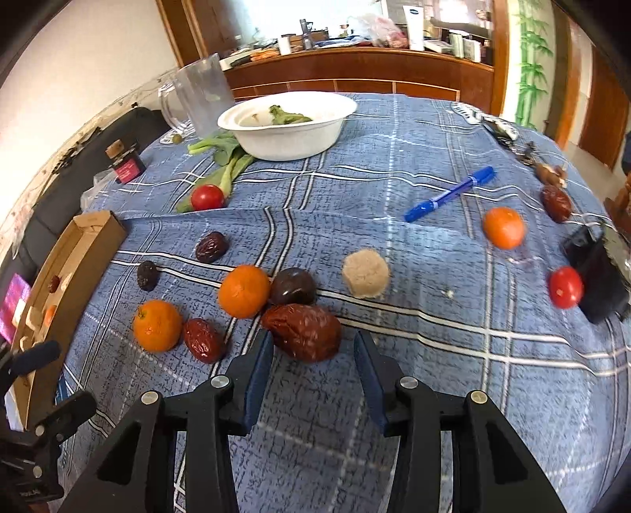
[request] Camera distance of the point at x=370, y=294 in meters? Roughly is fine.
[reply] 0.13 metres
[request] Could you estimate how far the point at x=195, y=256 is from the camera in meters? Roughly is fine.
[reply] 0.19 metres
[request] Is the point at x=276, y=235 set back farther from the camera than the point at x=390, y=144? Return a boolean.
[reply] false
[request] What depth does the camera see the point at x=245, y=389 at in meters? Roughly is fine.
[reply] 0.07 metres
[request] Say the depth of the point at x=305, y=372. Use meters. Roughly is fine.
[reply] 0.12 metres
